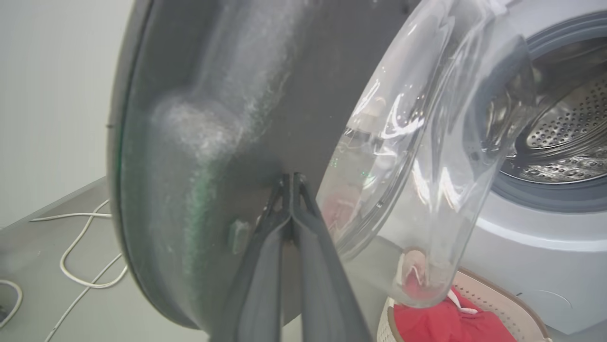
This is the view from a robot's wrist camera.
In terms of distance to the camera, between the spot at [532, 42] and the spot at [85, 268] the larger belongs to the spot at [85, 268].
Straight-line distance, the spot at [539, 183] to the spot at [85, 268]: 108.6cm.
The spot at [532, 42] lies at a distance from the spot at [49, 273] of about 115.7cm.
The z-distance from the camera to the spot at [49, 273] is 57.9cm.
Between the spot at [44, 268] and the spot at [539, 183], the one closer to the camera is the spot at [539, 183].
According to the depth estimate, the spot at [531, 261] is 47.8cm from the camera.
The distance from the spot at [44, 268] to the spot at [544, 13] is 120.0cm.
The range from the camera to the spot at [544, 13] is 31.3cm.
